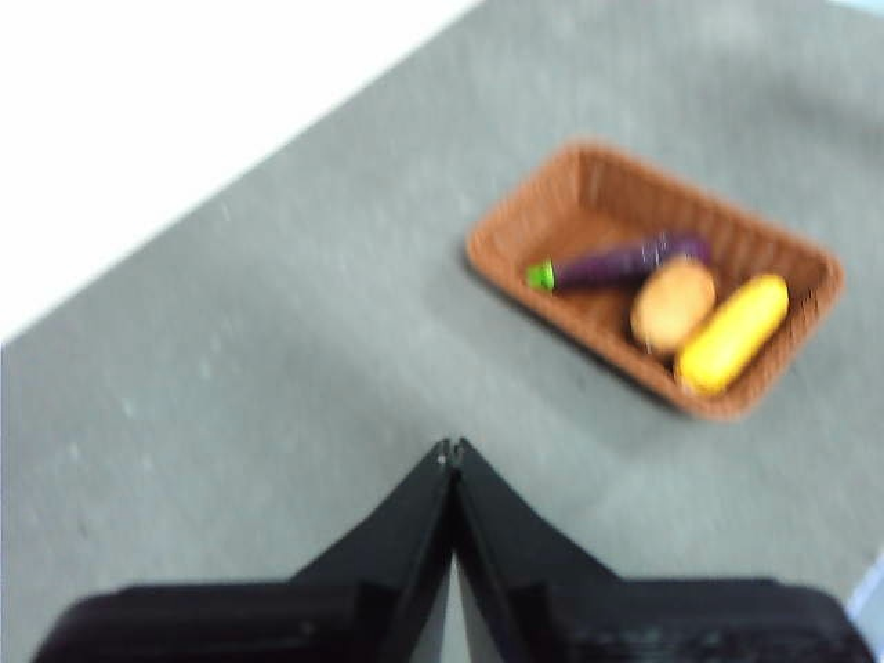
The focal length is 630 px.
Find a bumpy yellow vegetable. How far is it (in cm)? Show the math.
Pixel: (716, 355)
Opposite edges: (713, 314), (756, 353)
Size in the image = √((756 − 713)² + (353 − 314)²) = 58 px
Actual size ≈ 4.7 cm
Distance from the camera = focal length × actual size / size in the image = 630 × 4.7 / 58 = 51.1 cm
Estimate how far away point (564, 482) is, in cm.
53.4
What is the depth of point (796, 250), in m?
0.56
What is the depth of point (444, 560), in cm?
11.3
